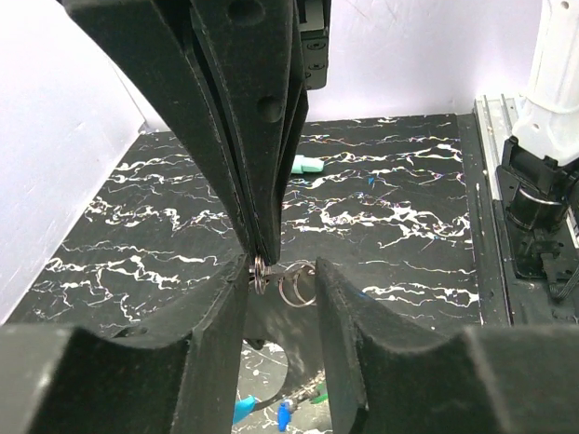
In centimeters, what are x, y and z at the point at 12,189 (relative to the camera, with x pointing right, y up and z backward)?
(-46.9, 4.7, -60.5)

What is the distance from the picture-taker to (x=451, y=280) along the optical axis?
46.5 centimetres

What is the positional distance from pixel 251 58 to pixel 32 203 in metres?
0.703

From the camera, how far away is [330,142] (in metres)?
0.698

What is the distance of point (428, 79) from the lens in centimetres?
67.1

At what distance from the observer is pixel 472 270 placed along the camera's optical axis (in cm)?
46.8

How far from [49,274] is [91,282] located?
0.101 metres

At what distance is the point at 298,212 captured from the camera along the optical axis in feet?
1.960

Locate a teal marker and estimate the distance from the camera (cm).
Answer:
[306,164], 63.8 cm

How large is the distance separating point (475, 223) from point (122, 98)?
776 millimetres

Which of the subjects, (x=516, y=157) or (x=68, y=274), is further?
(x=68, y=274)

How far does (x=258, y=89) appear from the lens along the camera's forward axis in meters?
0.104

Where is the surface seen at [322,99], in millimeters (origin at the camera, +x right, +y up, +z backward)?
(66, 237, -735)

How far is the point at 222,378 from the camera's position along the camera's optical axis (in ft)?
0.282

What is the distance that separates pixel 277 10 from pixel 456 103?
716 millimetres

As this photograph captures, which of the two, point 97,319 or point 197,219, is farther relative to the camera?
point 197,219

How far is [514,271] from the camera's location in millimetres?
457

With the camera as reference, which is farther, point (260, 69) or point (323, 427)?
point (323, 427)
